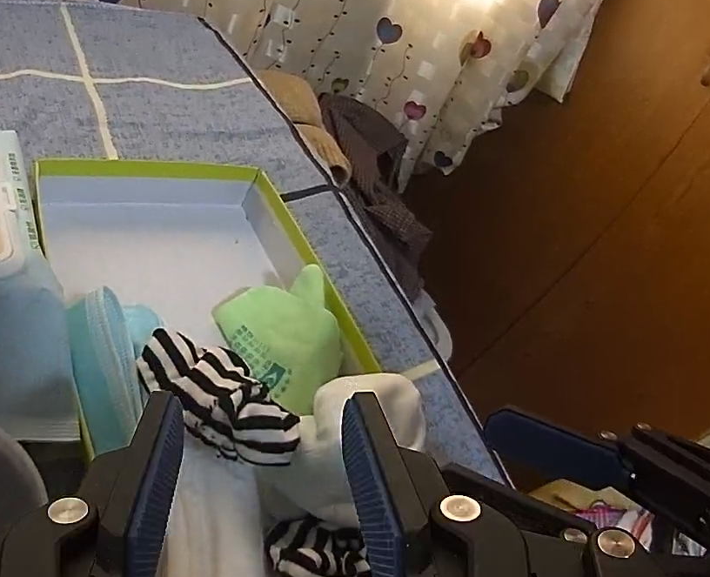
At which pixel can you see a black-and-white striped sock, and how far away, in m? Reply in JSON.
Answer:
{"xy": [221, 393], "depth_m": 0.195}

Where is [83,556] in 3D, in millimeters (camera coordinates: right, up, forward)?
(-40, -42, 68)

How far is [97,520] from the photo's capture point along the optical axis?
2.85 inches

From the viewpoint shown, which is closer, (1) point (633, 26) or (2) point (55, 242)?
(2) point (55, 242)

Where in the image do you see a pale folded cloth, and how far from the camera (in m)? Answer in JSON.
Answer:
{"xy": [212, 566], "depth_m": 0.179}

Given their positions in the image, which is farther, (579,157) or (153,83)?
(579,157)

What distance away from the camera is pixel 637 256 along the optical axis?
2.826ft

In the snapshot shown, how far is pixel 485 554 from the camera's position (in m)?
0.071

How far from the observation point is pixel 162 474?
9.2 cm

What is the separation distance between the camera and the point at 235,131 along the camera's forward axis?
415mm

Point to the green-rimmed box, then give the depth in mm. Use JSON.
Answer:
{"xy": [351, 335], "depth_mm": 295}

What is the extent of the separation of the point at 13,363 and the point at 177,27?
0.463 meters

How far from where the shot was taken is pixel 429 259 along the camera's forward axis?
1165 millimetres

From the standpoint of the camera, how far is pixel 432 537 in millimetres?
79

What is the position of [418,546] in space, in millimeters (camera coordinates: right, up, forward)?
(11, -40, 76)

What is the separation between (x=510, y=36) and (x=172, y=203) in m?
0.747

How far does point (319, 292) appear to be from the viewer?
0.962ft

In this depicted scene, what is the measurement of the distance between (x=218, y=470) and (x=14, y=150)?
0.181 meters

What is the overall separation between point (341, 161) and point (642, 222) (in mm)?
590

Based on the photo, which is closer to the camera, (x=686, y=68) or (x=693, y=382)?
(x=686, y=68)
